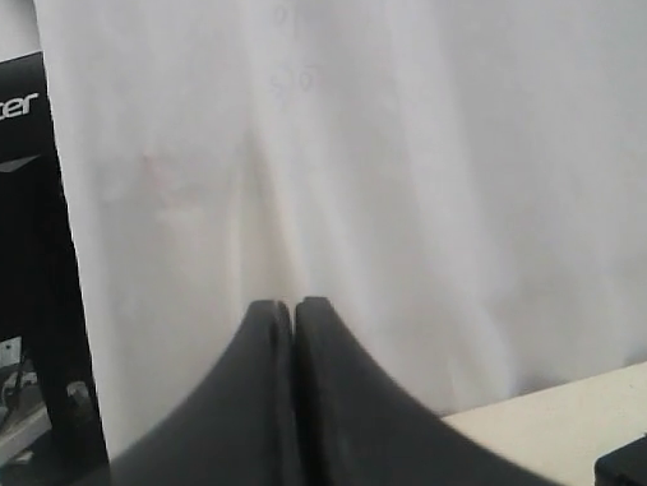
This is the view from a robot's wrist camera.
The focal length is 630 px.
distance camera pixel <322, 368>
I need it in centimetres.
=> 8.9
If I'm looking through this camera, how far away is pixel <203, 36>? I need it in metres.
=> 0.625
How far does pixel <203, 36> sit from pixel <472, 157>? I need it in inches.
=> 12.5
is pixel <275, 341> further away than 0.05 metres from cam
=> yes
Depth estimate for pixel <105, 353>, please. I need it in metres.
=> 0.657
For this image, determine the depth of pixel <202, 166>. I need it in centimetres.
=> 64.0
